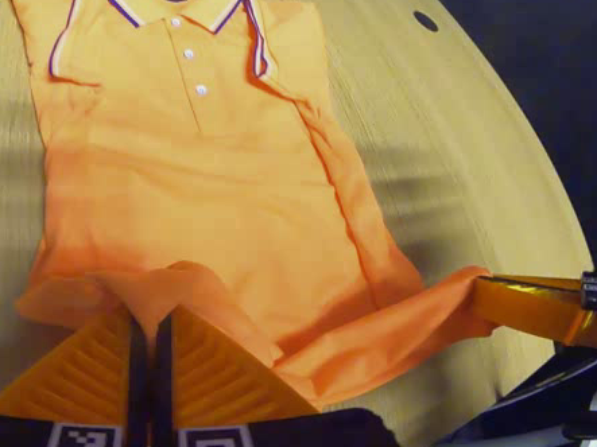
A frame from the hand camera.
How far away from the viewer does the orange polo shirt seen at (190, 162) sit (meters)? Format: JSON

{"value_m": 0.312}

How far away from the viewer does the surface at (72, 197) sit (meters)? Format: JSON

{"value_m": 0.251}

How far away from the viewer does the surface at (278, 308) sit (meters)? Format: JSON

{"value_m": 0.296}

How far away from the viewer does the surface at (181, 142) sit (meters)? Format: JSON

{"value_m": 0.317}

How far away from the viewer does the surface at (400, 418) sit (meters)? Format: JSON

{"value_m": 0.311}

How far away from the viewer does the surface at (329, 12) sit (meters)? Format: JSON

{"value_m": 0.531}

